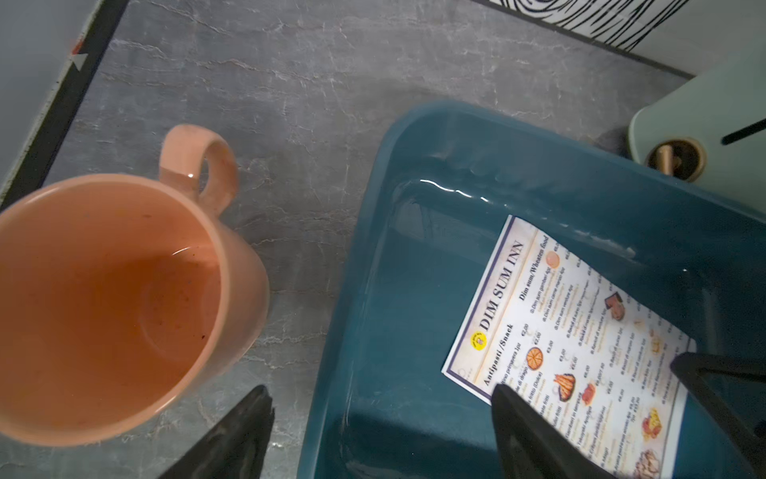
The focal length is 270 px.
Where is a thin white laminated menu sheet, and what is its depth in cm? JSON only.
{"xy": [557, 335], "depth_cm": 21.8}
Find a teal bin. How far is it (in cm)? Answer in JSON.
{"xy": [466, 167], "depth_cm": 20.5}
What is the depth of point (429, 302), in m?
0.204
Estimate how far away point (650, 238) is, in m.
0.230
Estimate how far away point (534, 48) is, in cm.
29.0
